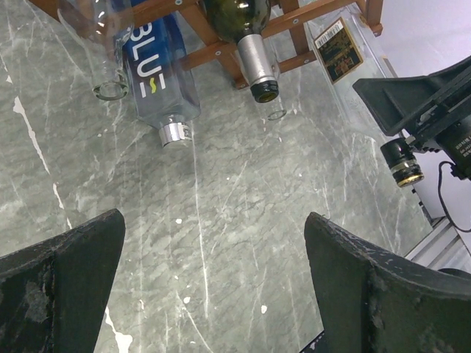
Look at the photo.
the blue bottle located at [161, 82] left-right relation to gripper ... left
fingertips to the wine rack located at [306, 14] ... 34 cm
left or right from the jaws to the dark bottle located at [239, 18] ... right
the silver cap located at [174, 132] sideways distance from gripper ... 5 cm to the left
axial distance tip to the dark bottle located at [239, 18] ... 26 cm
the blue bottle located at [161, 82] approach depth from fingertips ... 22 cm
